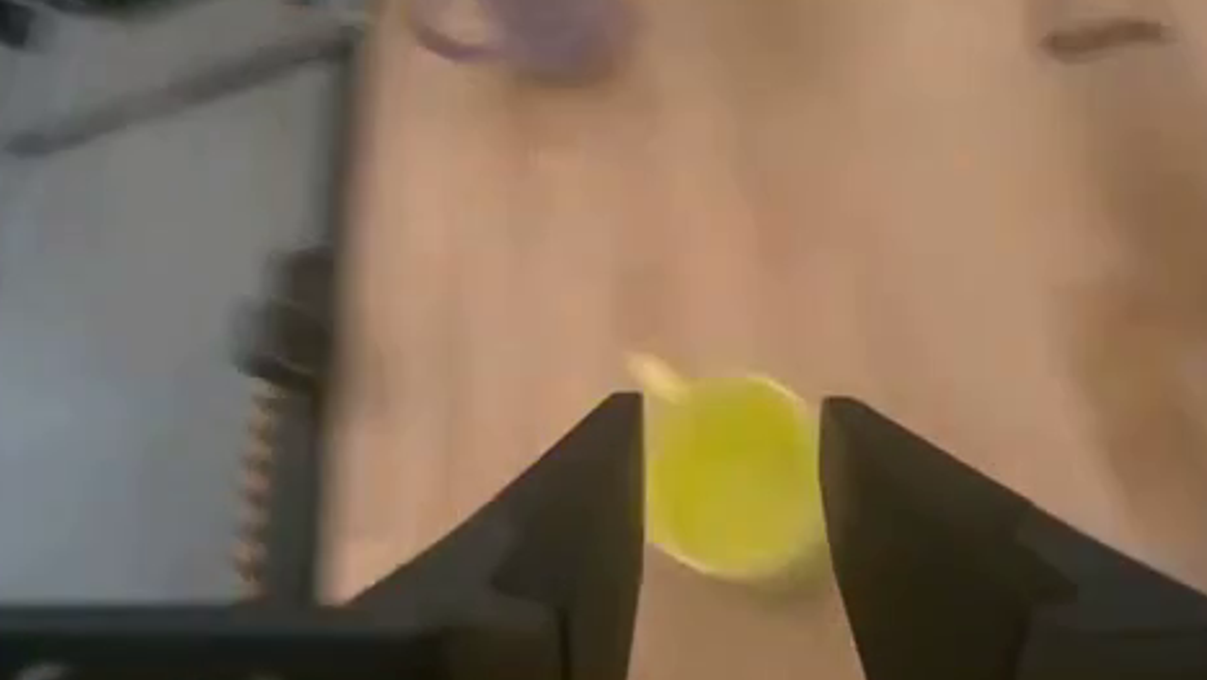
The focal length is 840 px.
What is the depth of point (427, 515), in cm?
48.7
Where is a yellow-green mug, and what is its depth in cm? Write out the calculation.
Location: (727, 474)
Edges: (722, 377), (738, 583)
Size in pixels = √((738 − 722)² + (583 − 377)²) = 207 px
Actual size ≈ 8.9 cm
Depth = focal length × actual size / size in pixels = 840 × 8.9 / 207 = 36.1 cm
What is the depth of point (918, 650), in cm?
7.6
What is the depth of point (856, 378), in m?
0.445
